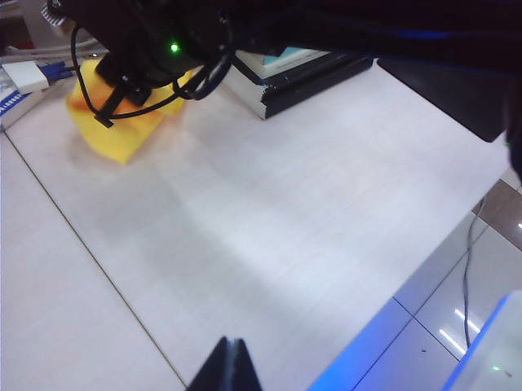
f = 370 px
How far left/right must the TCP travel to sit in line with the yellow cloth at [118, 142]?
left 7.5 inches
How far does the arm still need to advance before the fingertips are even with the yellow cloth at [118, 142]?
15.6 inches
